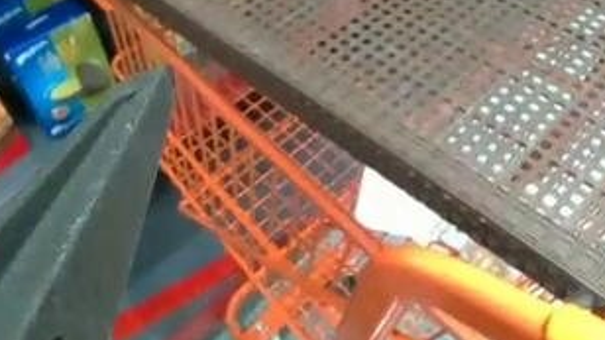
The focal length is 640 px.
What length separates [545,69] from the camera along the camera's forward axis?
41.6cm

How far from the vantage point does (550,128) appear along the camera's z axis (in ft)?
1.263

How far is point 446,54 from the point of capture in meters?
0.435

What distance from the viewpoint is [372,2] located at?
47.6 cm

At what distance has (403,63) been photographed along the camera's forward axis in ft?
1.420

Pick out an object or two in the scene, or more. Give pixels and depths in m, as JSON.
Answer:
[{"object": "brown perforated basket", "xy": [539, 52], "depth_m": 0.425}]

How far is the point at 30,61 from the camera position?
72.4 cm

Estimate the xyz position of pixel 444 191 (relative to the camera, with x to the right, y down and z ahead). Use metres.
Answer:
(0.062, 0.009, 0.275)

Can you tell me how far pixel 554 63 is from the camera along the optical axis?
41.7 cm

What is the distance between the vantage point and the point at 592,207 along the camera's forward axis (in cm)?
34.6

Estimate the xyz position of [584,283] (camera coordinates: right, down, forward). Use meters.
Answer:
(0.108, 0.044, 0.240)

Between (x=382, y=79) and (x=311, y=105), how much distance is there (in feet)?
0.384
